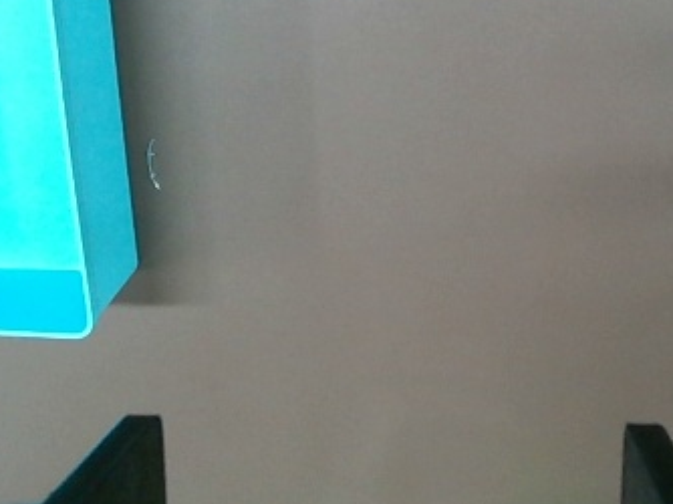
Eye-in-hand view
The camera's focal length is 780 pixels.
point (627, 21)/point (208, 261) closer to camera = point (627, 21)
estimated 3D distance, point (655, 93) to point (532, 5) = 11.7 cm
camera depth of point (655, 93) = 56.5 cm
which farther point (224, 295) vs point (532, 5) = point (224, 295)
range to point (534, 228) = 62.0 cm
